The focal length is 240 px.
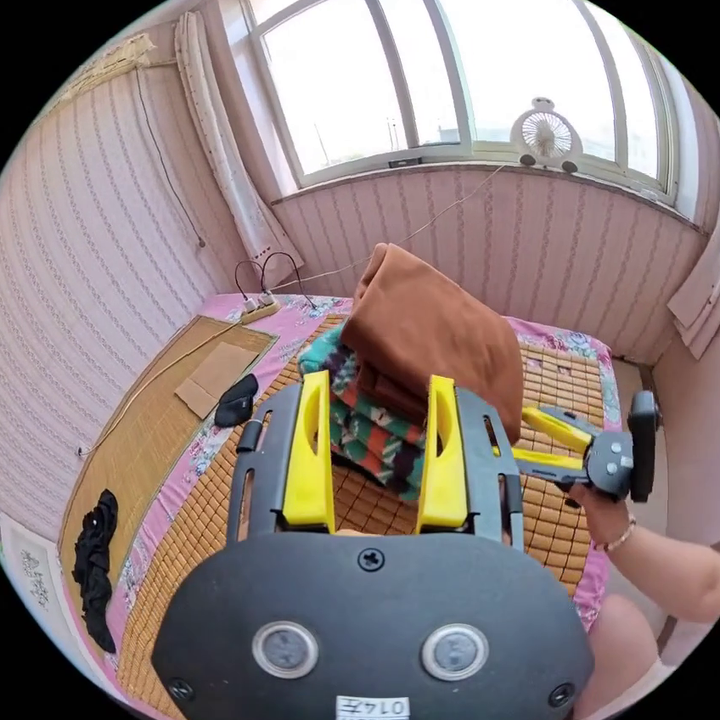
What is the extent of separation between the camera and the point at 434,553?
4.3 centimetres

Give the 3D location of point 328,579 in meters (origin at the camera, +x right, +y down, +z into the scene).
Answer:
(-0.008, 0.048, 0.039)

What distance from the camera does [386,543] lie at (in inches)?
1.81

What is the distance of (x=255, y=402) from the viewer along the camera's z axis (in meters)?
0.557

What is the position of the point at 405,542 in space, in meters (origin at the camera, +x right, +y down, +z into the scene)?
(0.010, 0.043, 0.046)

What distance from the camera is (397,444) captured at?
25.6cm

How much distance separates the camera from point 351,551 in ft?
0.147

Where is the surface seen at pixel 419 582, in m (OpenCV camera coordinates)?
(0.012, 0.049, 0.037)

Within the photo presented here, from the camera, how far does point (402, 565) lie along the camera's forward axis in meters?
0.041

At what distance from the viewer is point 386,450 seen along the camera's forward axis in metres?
0.259

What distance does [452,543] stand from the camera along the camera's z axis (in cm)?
4.4

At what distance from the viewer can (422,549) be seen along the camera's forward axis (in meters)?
0.044
